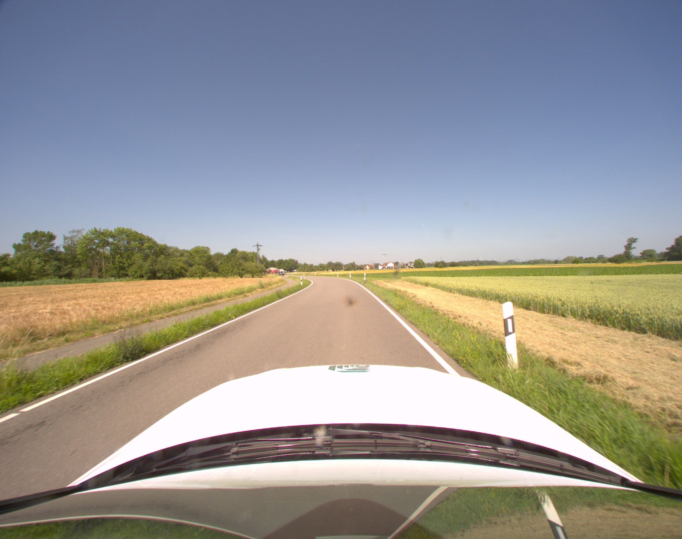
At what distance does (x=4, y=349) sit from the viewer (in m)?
6.39

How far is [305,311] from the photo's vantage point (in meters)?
9.71

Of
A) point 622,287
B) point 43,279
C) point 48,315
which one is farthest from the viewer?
point 43,279

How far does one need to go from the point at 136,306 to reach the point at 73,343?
16.2 feet

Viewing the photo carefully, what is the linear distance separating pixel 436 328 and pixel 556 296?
30.7 feet

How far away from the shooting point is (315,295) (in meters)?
16.2

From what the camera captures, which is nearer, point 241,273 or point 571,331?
point 571,331

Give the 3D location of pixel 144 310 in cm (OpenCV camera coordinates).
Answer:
(-939, 196, 1190)

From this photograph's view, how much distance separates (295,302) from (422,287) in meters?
17.5

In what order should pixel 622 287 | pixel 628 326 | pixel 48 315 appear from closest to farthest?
1. pixel 628 326
2. pixel 48 315
3. pixel 622 287

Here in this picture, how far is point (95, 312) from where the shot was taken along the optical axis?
376 inches

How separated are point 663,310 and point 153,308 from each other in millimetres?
19238

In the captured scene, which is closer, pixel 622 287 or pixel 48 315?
pixel 48 315

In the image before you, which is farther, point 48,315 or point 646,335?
point 48,315

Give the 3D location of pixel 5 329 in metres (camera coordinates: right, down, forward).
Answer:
(-9.58, 1.71, 7.19)

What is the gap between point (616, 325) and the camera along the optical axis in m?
8.31

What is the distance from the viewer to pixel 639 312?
788 cm

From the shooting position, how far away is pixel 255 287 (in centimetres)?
2723

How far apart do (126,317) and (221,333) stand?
22.8 feet

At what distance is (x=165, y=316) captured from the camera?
11475 millimetres

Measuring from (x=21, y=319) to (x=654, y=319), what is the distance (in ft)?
68.5

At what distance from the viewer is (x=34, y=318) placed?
946 centimetres

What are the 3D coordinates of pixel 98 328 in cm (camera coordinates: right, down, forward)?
(-876, 211, 904)
